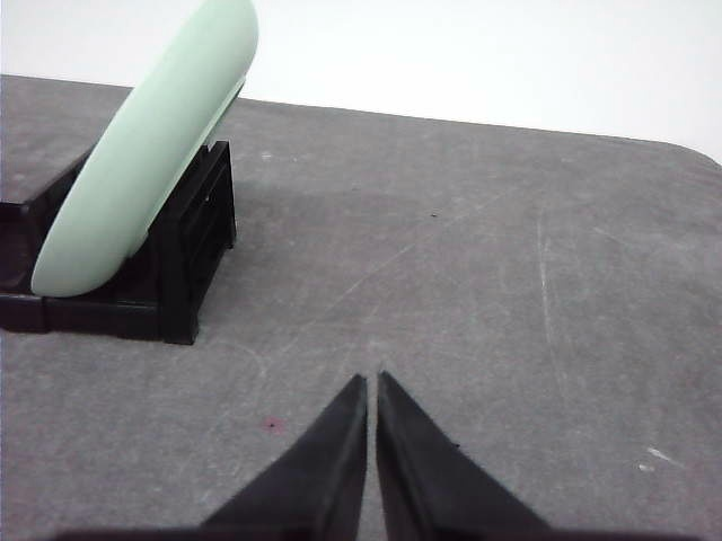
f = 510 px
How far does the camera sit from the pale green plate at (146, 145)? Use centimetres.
20.6 centimetres

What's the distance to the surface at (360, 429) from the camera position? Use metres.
0.095 metres

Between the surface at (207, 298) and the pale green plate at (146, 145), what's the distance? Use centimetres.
14.3 centimetres

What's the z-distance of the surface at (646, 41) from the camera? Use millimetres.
641 millimetres

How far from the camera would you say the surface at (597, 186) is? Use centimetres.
55.3 centimetres

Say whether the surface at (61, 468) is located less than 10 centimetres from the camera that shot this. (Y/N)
N

